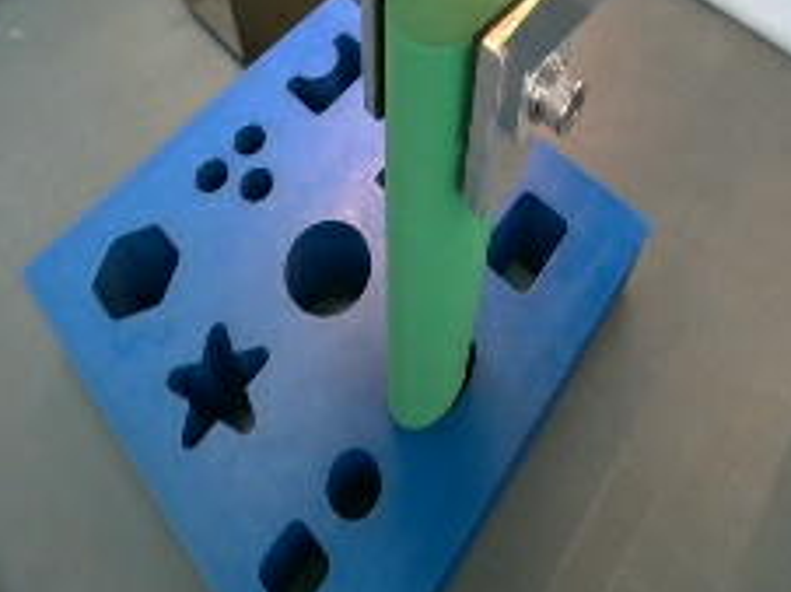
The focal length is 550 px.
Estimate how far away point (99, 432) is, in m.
0.289
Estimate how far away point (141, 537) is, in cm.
26.6
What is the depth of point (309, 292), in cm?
30.8
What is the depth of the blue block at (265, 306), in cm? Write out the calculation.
Physical size ≈ 22.9 cm
Edge pixels: (115, 194), (502, 483)
Size in pixels = √((502 − 115)² + (483 − 194)²) = 483 px
Depth = focal length × physical size ÷ size in pixels = 550 × 22.9 ÷ 483 = 26.1 cm
